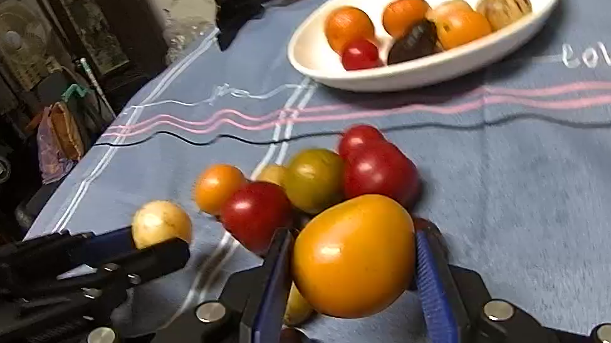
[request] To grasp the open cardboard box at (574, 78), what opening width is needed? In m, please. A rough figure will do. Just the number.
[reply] not in frame
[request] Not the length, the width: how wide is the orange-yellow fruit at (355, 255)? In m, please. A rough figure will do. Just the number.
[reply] 0.04
